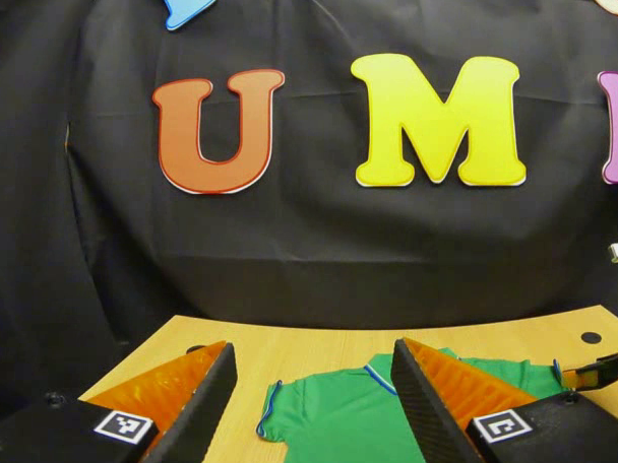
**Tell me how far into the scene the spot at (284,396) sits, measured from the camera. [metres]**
0.448 m

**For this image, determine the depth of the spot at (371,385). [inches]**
18.5 in

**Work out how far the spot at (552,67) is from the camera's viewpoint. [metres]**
0.447 m

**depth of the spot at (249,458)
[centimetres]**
31.6 cm

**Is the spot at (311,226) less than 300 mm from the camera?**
no

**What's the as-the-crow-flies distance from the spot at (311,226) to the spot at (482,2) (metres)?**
0.677 m

